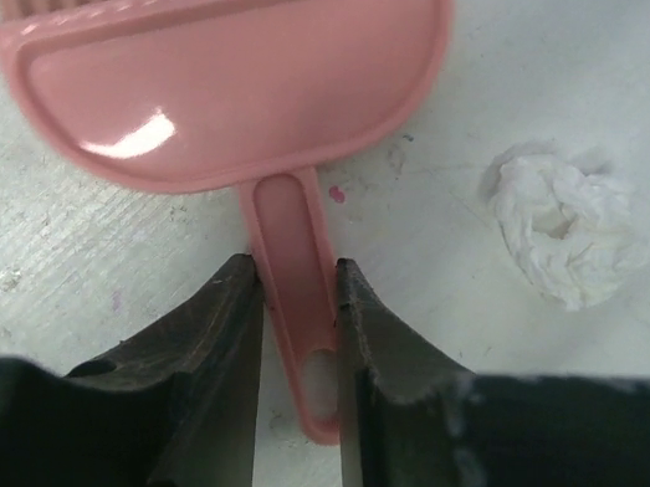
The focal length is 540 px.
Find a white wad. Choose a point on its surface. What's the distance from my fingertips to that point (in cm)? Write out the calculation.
Where the fingertips would meet: pixel (296, 268), depth ≈ 14.9 cm
White wad: pixel (568, 221), depth ≈ 16.2 cm
Ahead = object depth − fingertip depth = 16.2 − 14.9 = 1.3 cm
Right of the fingertips ≈ 8.2 cm
Down from the fingertips ≈ -1.2 cm
Total distance = √(ahead² + right² + down²) = √(1.3² + 8.2² + (-1.2)²) = 8.4 cm
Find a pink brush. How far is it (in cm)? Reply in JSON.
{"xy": [226, 62], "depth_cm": 14.0}
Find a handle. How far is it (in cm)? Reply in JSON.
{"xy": [295, 281], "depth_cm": 15.1}
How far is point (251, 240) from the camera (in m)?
0.148
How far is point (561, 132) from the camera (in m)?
0.161
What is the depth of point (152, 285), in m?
0.150
